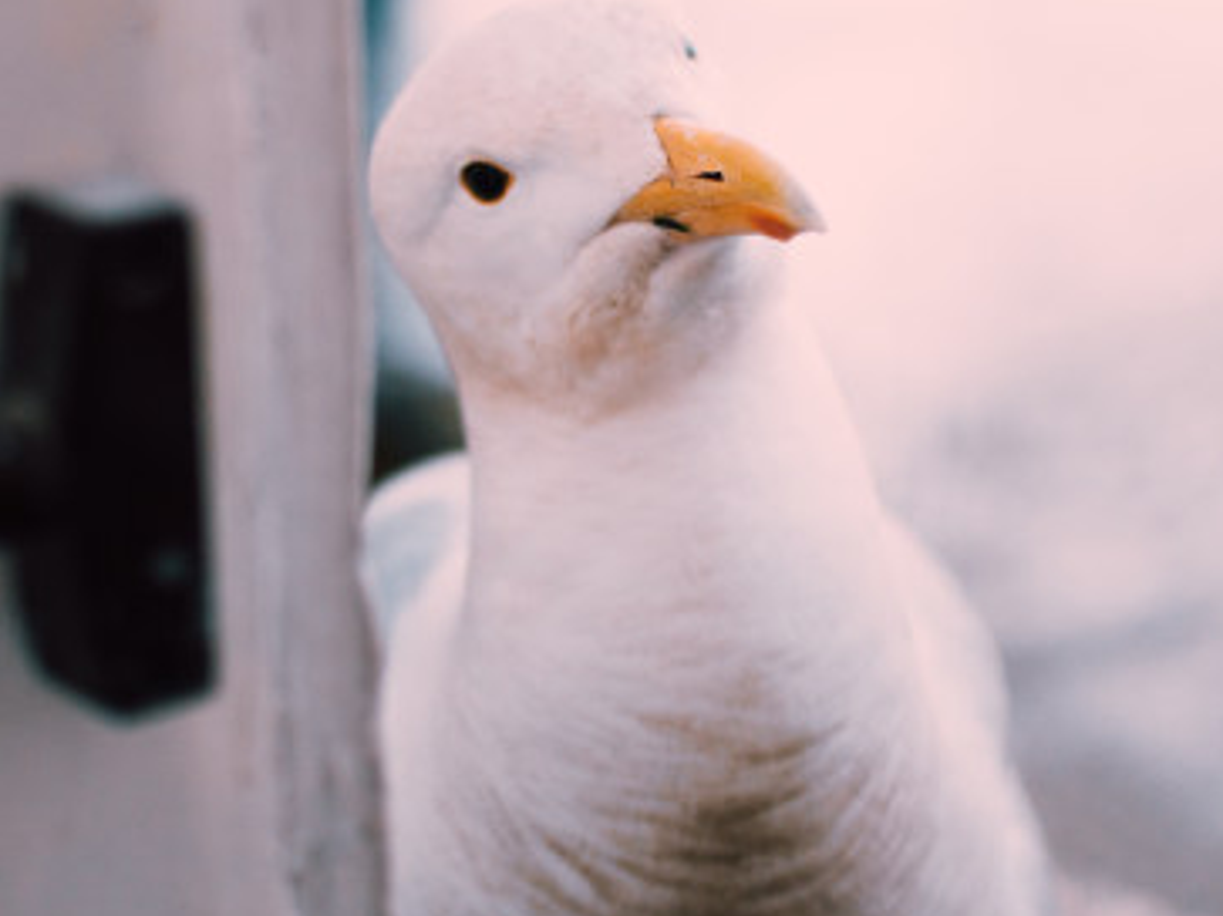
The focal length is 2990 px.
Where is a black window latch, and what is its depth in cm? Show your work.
Location: (65, 459)
Endpoints: (38, 668), (112, 183)
Size in the image = √((112 - 38)² + (668 - 183)²) = 491 px
Physical size ≈ 7.5 cm
Depth = focal length · physical size / size in the image = 2990 · 7.5 / 491 = 45.7 cm
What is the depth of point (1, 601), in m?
0.465
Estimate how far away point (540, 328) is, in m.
0.518
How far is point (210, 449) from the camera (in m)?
0.471
